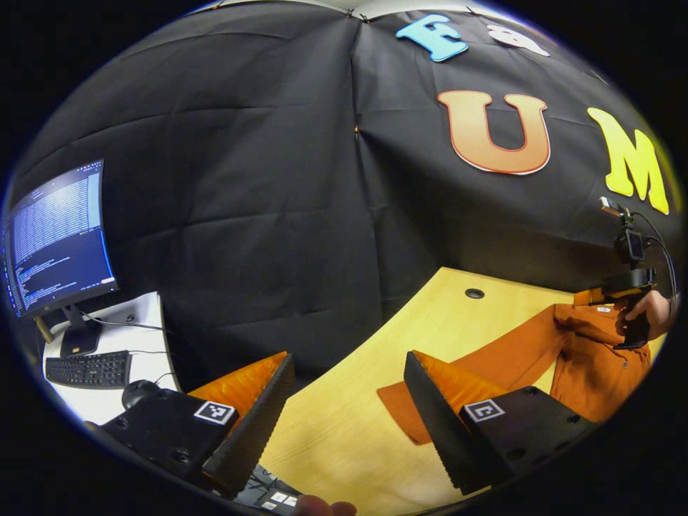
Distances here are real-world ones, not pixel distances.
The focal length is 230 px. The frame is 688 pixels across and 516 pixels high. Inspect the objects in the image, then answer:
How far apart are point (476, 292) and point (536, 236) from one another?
0.243m

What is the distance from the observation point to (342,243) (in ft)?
2.269

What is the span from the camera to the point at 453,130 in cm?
47.7

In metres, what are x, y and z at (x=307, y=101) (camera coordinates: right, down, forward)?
(-0.113, -0.530, 0.527)

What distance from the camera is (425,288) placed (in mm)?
582

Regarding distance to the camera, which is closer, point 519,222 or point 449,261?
point 519,222

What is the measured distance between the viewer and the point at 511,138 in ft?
1.279

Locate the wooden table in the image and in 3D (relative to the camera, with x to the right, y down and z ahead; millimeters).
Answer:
(397, 351), at (91, 183, 357)

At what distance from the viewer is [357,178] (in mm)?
661

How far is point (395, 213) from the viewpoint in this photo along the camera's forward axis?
698 millimetres

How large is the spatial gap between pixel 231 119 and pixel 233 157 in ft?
0.442

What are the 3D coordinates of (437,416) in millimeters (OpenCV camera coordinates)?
(44, 86, 78)

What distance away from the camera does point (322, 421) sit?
0.734 feet

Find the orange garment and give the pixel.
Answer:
(583,358)

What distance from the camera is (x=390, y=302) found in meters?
0.810

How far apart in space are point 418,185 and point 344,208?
233 millimetres

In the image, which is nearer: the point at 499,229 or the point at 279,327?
the point at 499,229

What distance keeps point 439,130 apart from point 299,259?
0.579m

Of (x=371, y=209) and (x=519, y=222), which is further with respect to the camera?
(x=371, y=209)
